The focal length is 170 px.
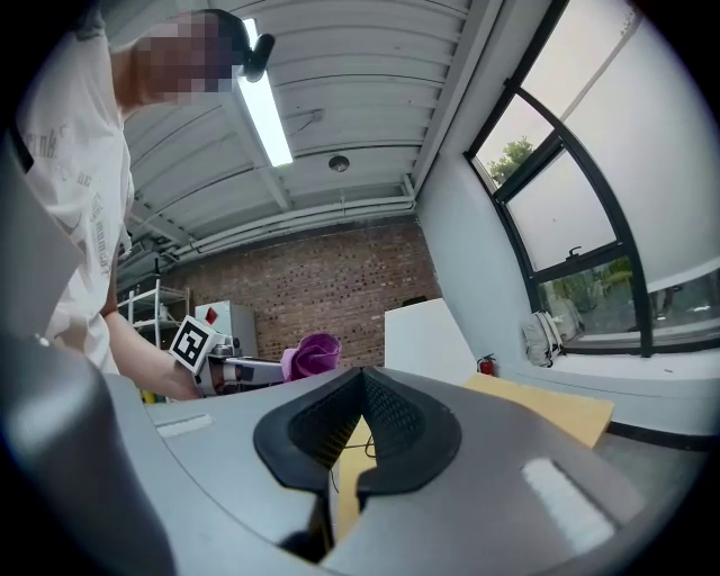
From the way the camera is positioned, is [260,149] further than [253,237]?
No

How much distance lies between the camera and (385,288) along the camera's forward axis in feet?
7.479

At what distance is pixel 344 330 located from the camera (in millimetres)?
2129

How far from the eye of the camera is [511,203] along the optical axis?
1.187 meters

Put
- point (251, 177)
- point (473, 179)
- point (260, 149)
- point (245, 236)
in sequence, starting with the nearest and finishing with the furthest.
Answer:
point (260, 149) → point (473, 179) → point (251, 177) → point (245, 236)

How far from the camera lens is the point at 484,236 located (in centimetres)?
133.5

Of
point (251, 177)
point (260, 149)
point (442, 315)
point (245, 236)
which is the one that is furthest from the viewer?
point (245, 236)

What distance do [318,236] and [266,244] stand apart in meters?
0.841

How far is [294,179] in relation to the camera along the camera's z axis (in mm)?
1874

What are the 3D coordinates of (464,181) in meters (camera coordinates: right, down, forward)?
(0.994, -1.014, 1.398)

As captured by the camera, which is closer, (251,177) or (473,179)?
(473,179)

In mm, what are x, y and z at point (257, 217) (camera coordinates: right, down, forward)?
(-1677, -1035, 2314)

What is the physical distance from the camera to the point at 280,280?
7.342 ft

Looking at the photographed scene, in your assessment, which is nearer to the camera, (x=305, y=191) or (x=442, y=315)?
(x=442, y=315)

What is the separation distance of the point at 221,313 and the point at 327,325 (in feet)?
4.173

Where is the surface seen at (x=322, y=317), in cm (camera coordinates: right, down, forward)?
(-54.2, 44.6, 215.1)

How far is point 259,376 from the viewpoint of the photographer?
0.646 ft

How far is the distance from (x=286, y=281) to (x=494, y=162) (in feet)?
9.335

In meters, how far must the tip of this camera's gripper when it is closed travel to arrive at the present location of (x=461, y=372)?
0.270

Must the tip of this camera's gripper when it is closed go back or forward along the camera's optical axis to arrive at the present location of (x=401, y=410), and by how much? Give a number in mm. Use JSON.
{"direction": "back", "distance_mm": 37}

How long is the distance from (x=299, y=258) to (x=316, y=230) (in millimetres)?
501

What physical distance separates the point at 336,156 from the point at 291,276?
1.594 m

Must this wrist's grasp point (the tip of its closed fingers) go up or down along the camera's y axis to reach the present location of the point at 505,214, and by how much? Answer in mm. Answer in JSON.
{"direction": "up", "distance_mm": 705}

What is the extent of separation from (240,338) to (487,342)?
8.776 feet

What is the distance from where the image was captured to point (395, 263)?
2365mm

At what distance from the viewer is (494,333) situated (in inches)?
53.51

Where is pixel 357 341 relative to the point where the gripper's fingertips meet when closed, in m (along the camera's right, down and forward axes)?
(-0.080, 0.687, 1.998)
